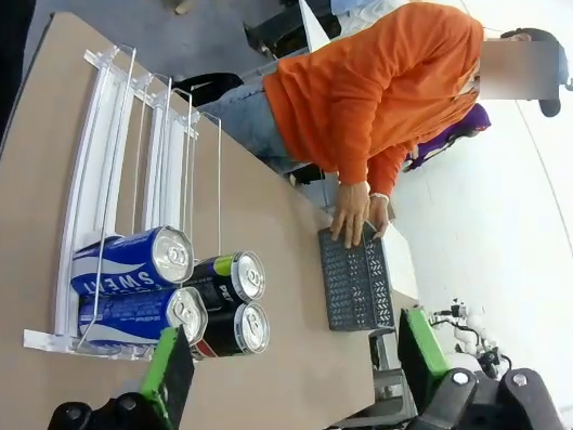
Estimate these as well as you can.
the point at 14,403 z distance from camera	27cm
lens-to-point at 115,305 distance	34cm
camera depth of the point at 244,200	75cm
farther item, the point at 492,165 vs the point at 49,218	the point at 492,165
d(the point at 492,165, the point at 244,200)	451cm
estimated depth of the point at 191,55	238cm
